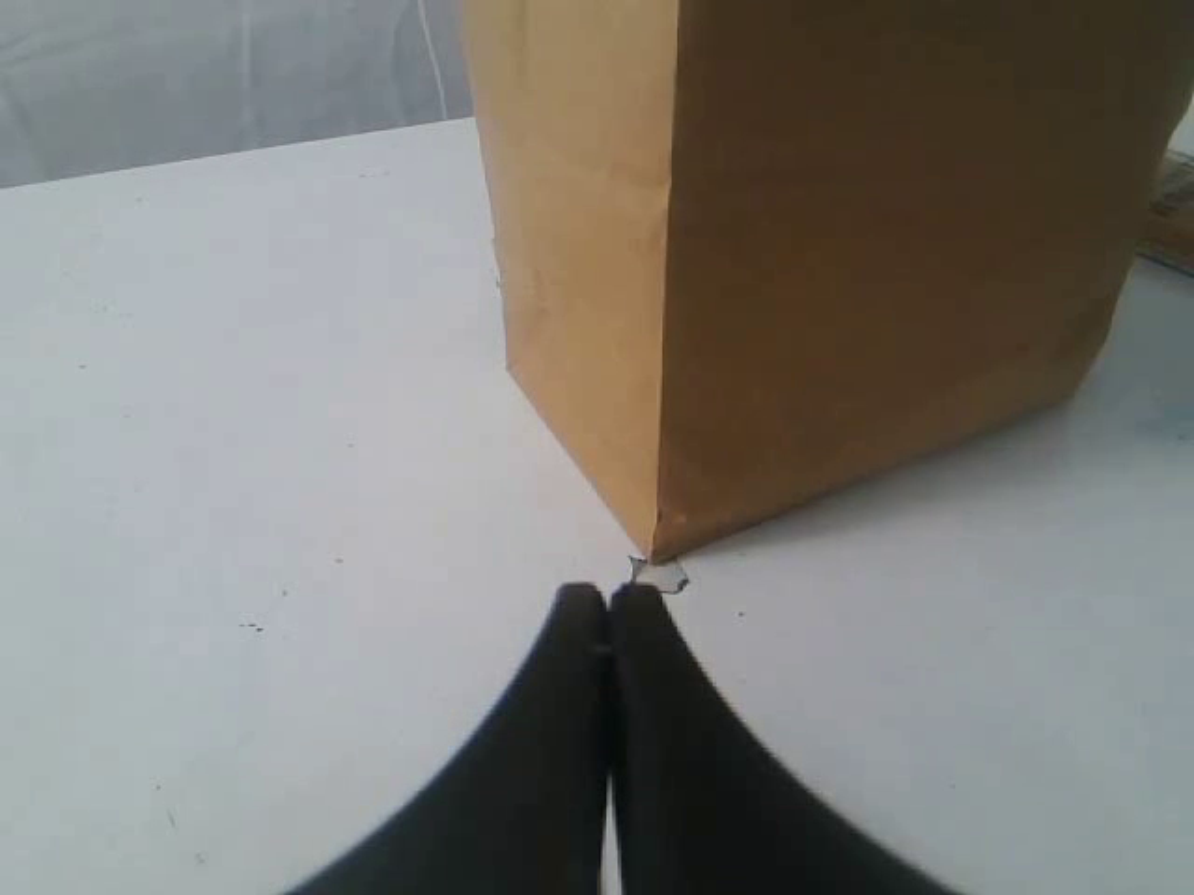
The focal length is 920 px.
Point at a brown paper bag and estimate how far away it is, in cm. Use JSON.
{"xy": [814, 237], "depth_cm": 24.6}
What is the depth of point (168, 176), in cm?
65.7
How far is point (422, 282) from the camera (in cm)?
50.7
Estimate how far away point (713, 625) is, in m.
0.30
